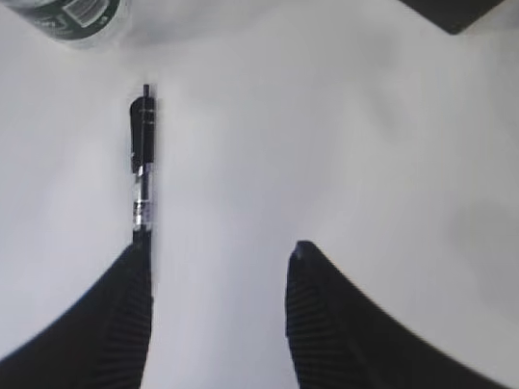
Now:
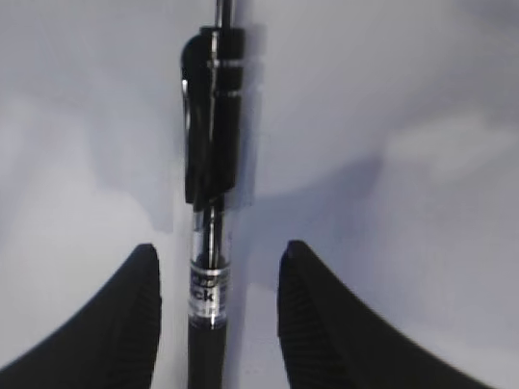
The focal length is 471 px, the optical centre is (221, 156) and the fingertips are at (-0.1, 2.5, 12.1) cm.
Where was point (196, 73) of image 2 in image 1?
[135, 114]
